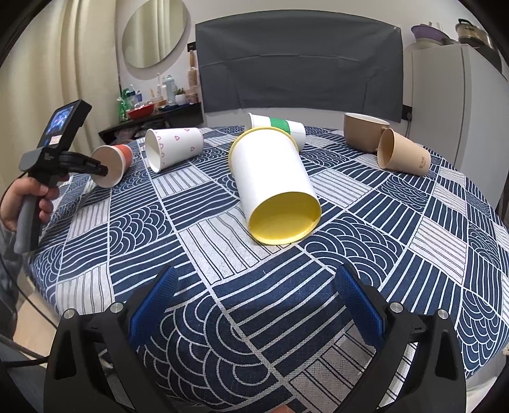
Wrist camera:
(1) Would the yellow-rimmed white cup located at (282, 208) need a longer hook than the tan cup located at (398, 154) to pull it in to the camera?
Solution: no
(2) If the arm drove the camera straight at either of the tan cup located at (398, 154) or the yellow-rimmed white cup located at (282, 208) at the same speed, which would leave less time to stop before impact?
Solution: the yellow-rimmed white cup
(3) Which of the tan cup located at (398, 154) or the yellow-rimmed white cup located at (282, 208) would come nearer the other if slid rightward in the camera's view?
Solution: the yellow-rimmed white cup
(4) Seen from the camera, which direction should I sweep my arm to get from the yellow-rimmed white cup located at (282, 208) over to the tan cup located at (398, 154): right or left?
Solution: right
